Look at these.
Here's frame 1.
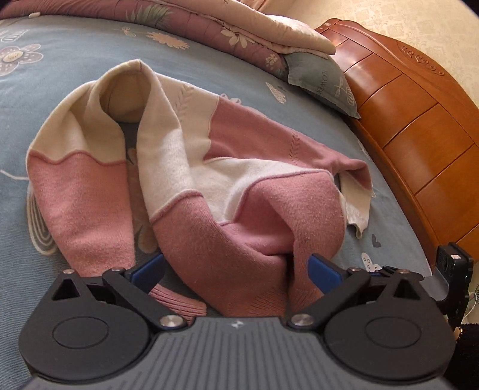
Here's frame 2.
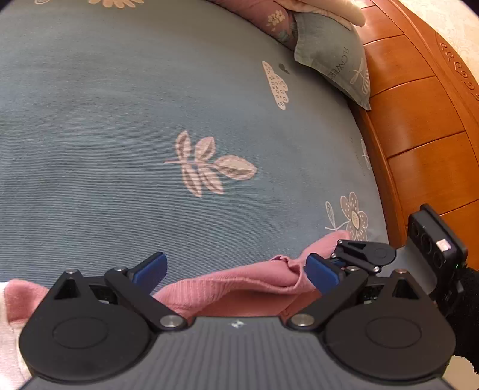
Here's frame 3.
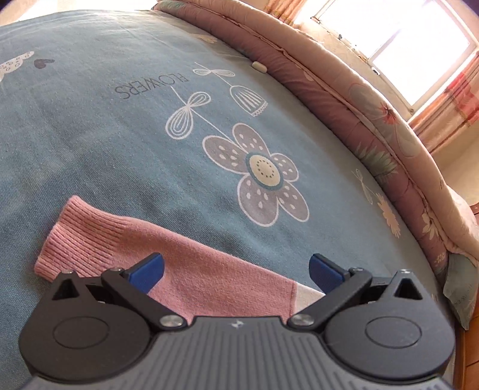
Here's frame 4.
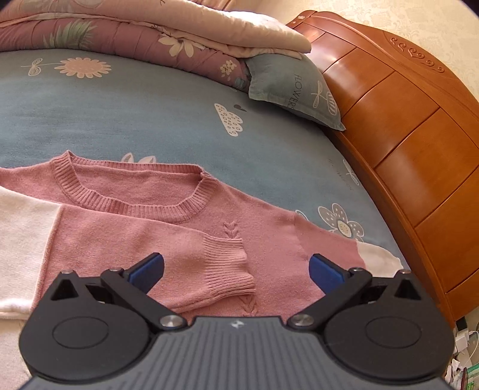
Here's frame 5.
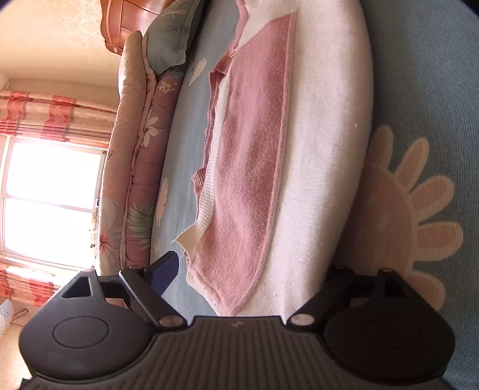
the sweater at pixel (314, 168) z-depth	12 centimetres
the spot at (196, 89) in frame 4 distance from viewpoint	54 centimetres
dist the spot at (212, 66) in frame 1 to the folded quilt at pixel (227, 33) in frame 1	30 centimetres
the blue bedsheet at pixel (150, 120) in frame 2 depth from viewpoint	22 centimetres
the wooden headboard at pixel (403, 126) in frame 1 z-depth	75 centimetres
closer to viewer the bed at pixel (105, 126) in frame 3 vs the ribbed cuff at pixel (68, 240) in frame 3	The ribbed cuff
